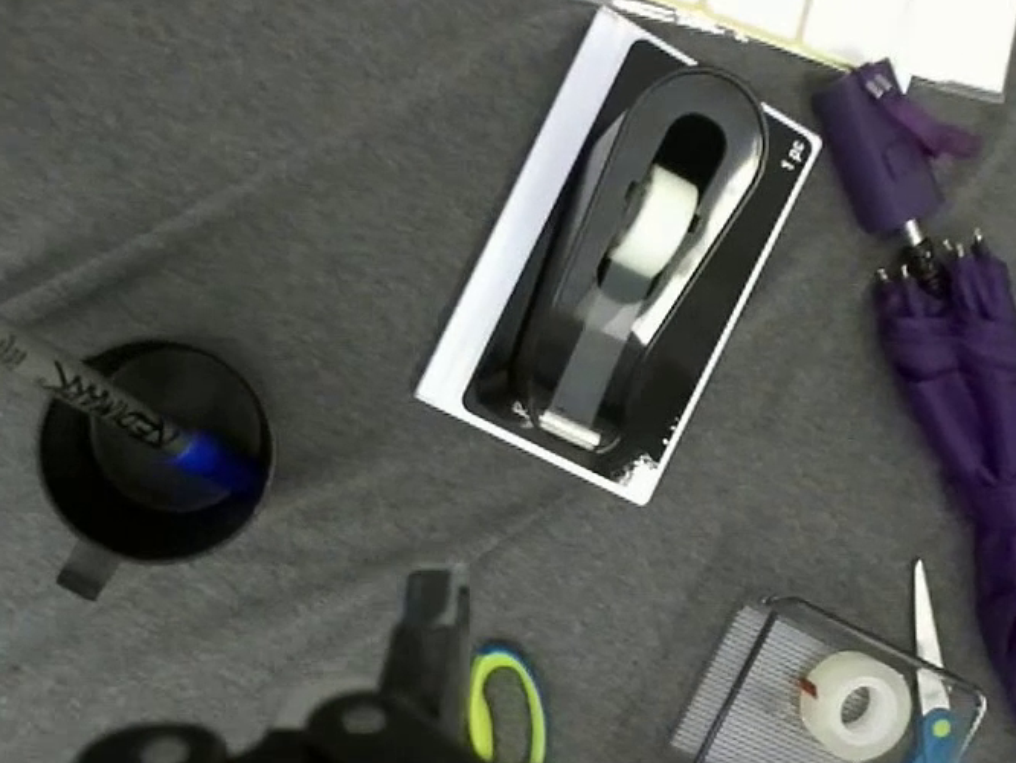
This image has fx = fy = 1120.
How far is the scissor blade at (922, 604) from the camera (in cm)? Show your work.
Real size ≈ 5.8 cm
Endpoints: (917, 560), (930, 663)
Size in pixels = √((930 - 917)² + (663 - 560)²) = 104 px
Distance = focal length × real size / size in pixels = 1120 × 5.8 / 104 = 62.5 cm
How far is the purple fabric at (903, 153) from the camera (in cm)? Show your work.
Real size ≈ 7.5 cm
Endpoints: (860, 67), (933, 211)
Size in pixels = √((933 - 860)² + (211 - 67)²) = 161 px
Distance = focal length × real size / size in pixels = 1120 × 7.5 / 161 = 52.2 cm
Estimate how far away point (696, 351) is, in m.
0.533
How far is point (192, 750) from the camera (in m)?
0.107
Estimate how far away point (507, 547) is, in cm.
54.9
